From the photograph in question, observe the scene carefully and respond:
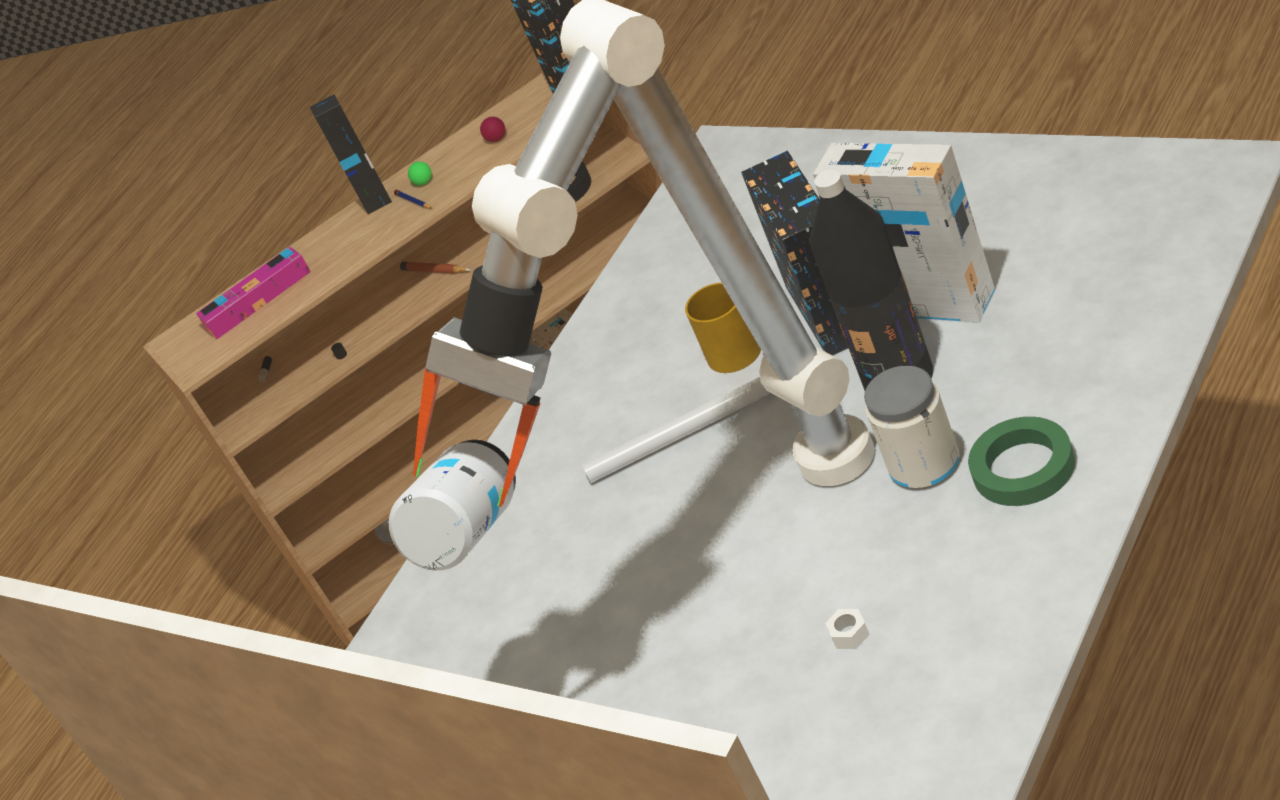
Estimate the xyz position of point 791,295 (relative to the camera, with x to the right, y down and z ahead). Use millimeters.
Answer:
(196, -135, 2653)

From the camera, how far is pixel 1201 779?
298.2cm

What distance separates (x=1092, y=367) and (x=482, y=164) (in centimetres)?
134.9

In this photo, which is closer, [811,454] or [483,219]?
[483,219]

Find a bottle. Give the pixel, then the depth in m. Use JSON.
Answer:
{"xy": [865, 282], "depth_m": 2.333}

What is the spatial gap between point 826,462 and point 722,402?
0.204 meters

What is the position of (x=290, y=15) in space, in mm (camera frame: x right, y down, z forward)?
(-977, -1075, 5746)

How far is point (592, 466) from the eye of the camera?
2.520m

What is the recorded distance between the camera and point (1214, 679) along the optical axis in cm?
309.9

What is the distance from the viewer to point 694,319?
2.553 metres

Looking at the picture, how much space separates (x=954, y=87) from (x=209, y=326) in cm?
185.7

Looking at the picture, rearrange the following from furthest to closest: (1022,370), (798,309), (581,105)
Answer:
(798,309)
(1022,370)
(581,105)

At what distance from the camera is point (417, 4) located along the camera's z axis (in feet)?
18.161

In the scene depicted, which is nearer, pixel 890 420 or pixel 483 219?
pixel 483 219

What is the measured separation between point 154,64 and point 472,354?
411.4 cm

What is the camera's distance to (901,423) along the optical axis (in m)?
2.268

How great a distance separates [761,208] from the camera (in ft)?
8.228

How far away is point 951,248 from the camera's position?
7.979ft
